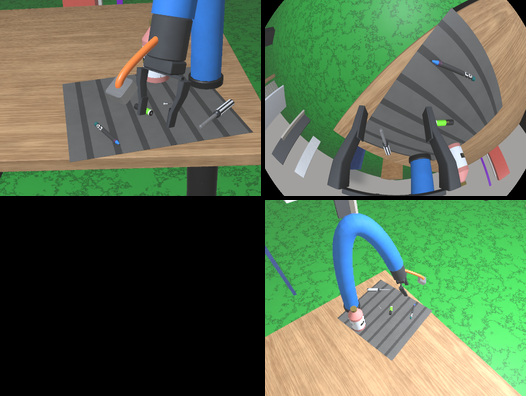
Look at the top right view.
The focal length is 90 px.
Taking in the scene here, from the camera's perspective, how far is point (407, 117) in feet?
0.620

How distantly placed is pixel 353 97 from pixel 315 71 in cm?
65.1

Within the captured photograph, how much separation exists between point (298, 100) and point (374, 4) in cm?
205.7

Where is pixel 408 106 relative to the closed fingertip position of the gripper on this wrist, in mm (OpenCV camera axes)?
(25, 2, 68)

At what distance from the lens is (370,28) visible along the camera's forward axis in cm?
62.5

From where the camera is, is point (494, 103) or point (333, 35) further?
point (333, 35)

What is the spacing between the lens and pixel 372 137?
23.6 cm

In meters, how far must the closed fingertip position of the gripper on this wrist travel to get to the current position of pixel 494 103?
0.302

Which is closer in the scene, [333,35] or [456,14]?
[456,14]

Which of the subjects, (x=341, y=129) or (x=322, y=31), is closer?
(x=341, y=129)

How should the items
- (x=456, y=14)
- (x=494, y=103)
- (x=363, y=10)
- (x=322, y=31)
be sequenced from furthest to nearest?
(x=322, y=31), (x=363, y=10), (x=494, y=103), (x=456, y=14)

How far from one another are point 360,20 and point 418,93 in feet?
2.867

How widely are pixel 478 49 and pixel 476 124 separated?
22.7 cm

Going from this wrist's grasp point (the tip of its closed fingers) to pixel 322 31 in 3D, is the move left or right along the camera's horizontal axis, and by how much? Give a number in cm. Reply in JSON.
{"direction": "left", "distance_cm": 78.8}

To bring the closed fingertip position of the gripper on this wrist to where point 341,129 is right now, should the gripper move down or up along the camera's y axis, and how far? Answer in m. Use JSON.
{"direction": "down", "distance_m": 0.077}

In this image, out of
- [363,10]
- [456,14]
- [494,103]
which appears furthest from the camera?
[363,10]

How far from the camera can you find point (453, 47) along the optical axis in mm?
112

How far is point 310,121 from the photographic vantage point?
1335 millimetres

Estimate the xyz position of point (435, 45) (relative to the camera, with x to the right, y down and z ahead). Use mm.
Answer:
(60, -79, 114)

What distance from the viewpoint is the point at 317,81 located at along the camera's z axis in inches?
35.49

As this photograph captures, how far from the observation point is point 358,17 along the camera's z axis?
558 millimetres

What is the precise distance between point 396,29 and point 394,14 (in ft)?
0.492

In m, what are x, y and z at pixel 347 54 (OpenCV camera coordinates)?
(-0.472, -0.420, 0.748)

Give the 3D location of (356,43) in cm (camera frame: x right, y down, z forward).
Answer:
(-36.2, -50.4, 69.1)

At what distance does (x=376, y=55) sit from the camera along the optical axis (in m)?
0.759

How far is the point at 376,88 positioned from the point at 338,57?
90.8cm

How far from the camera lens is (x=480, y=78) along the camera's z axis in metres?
0.132
